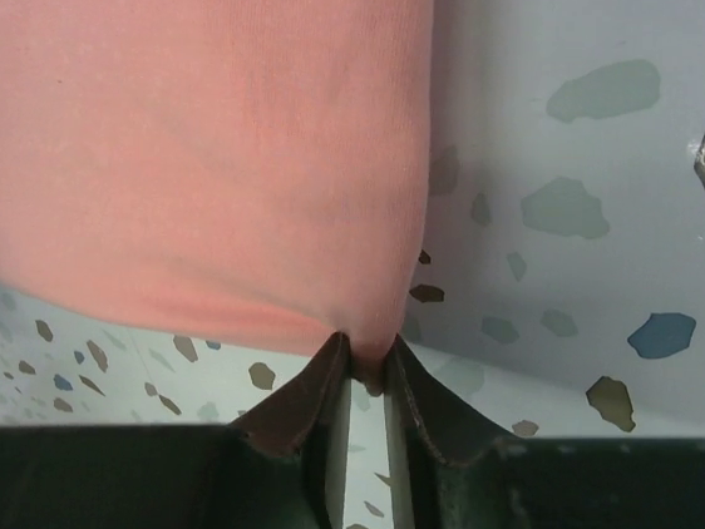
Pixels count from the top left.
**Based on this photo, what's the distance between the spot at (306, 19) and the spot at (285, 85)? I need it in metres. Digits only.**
0.015

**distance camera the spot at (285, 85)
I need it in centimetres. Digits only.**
11.0

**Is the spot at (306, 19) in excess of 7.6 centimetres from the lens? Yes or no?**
yes

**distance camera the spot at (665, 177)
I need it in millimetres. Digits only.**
100

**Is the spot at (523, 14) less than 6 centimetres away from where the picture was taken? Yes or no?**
no

